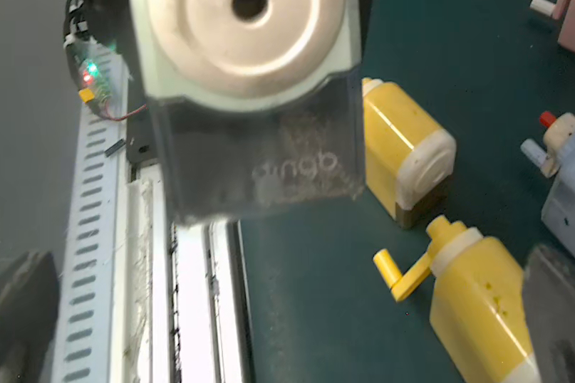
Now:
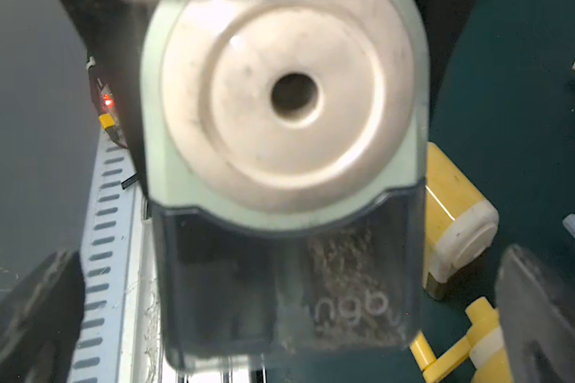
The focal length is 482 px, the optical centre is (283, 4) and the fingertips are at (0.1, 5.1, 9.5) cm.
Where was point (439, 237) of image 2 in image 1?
[400, 165]
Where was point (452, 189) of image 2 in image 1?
[410, 121]
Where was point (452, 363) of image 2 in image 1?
[417, 278]
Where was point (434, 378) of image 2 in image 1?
[401, 293]
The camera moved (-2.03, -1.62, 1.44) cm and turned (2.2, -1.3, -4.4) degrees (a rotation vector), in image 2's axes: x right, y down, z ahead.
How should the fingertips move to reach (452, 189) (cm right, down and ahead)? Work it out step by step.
Match in image 1: (410, 121)
Lens distortion: small
Corrected for the turn = (410, 121) rotated by (-2.2, 1.3, 4.4) degrees = (413, 152)
Shift in x = 413 - 452 = -39 px
Pixels from centre = 413 - 283 = 130 px
Depth = (focal length * move right - pixels from centre * move ahead) / shift = (482 * (-2.03) - 130 * 1.44) / (-39) = (-978.46 - 187.2) / (-39) = -1165.66 / (-39) = 29.9 cm
Right of the camera ≈ 10.5 cm
Down from the camera ≈ 10.8 cm
Offset = (right, down, depth) - fingertips = (10.5, 10.8, 29.9) - (0.1, 5.1, 9.5) = (10.4, 5.7, 20.4) cm
Between the fingers? no
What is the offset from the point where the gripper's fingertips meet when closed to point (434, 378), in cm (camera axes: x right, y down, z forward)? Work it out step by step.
Match in image 1: (401, 293)
Lens distortion: small, but non-square pixels can throw off triangulation
Depth ≈ 28.1 cm
Right of the camera ≈ 8.8 cm
Down from the camera ≈ 20.5 cm
Offset = (right, down, depth) - fingertips = (8.8, 20.5, 28.1) - (0.1, 5.1, 9.5) = (8.7, 15.4, 18.6) cm
Between the fingers? no
